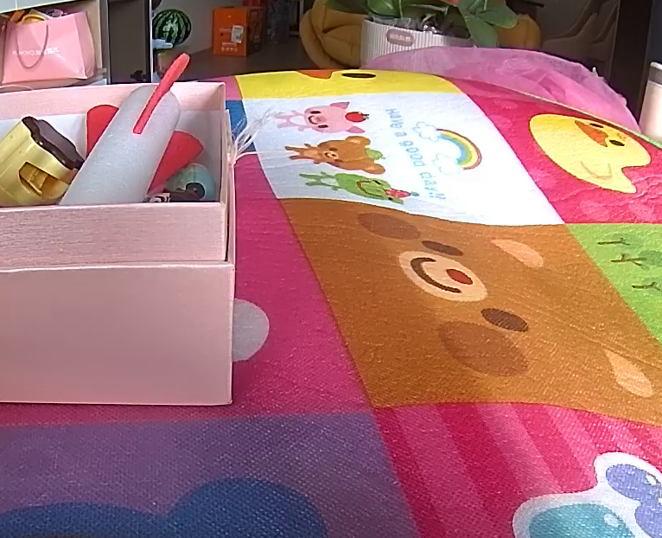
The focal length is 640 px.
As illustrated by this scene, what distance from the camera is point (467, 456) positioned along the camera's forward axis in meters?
0.19

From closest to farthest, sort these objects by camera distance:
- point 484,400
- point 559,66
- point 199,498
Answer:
point 199,498 < point 484,400 < point 559,66

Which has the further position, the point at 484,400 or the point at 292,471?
the point at 484,400

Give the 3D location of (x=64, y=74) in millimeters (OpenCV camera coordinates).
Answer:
(-921, -744, 2139)

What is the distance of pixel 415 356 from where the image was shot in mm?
240

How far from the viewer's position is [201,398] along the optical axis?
19.8cm

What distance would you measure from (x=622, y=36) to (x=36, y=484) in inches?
102.54

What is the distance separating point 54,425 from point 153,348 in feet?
0.13

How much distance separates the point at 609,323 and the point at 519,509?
189 mm

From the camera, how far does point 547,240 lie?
406mm

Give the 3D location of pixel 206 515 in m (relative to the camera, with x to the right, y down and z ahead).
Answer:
(-0.032, 0.065, 0.160)

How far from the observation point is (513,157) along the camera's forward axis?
0.49 m

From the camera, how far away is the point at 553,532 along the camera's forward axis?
16.9 cm

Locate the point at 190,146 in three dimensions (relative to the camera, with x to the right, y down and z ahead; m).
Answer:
(-0.070, -0.065, 0.326)

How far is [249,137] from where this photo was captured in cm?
47.5

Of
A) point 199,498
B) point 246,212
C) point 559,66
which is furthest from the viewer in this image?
point 559,66

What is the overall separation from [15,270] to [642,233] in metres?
0.41

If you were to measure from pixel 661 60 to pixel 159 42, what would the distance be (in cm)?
208.2

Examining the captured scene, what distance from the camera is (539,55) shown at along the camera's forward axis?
78.6 cm

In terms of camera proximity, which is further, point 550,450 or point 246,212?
point 246,212

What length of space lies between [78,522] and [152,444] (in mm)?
37

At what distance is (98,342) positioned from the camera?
0.18m

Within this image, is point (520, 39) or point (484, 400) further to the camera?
point (520, 39)
